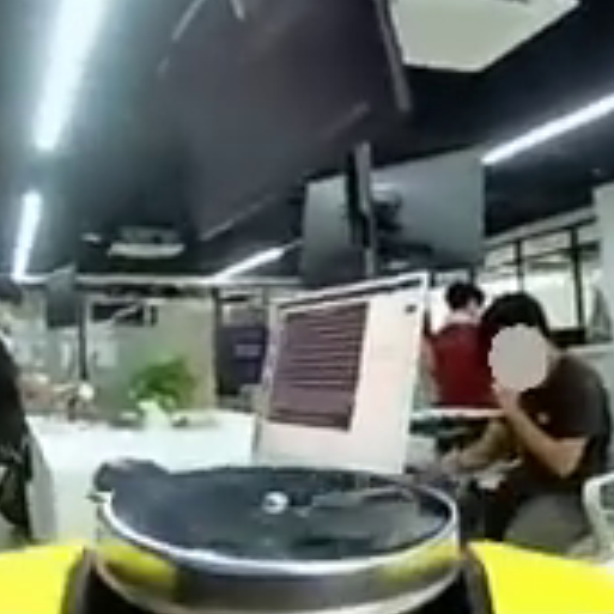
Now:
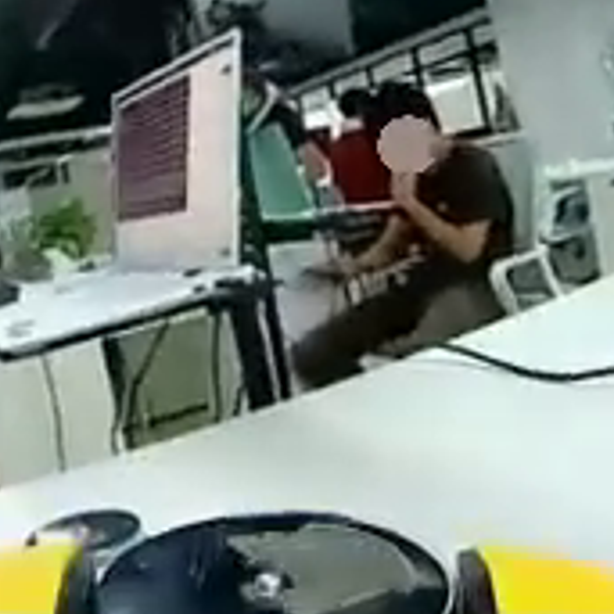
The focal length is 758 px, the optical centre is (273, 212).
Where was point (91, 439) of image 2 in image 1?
hidden
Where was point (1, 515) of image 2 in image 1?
out of view
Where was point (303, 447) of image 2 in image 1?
out of view
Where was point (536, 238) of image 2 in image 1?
out of view
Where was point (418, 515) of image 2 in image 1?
out of view
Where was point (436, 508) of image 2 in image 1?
out of view
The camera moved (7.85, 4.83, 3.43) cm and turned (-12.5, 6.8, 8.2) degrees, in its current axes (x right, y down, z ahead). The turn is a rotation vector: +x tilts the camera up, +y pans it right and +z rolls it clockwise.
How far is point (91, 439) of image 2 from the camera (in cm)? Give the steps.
Match in image 1: hidden, so can't triangulate
Depth ≈ 195.2 cm
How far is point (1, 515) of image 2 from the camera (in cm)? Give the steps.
Match in image 1: out of view, so can't triangulate
Depth ≈ 59.4 cm
